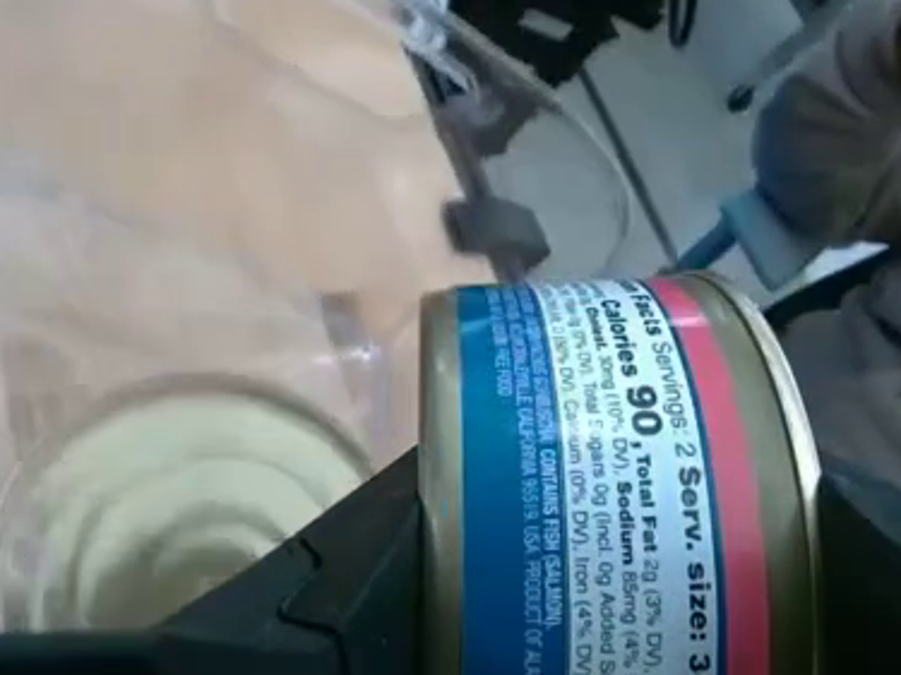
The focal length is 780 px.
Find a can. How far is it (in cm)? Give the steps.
Pixel: (616, 452)
Opposite edges: (426, 513), (816, 509)
Apparent span = √((816 − 426)² + (513 − 509)²) = 390 px
Actual span ≈ 4.2 cm
Depth = focal length × actual span ÷ apparent span = 780 × 4.2 ÷ 390 = 8.4 cm
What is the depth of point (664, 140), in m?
2.380
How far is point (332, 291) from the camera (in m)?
0.271
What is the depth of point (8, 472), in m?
0.179
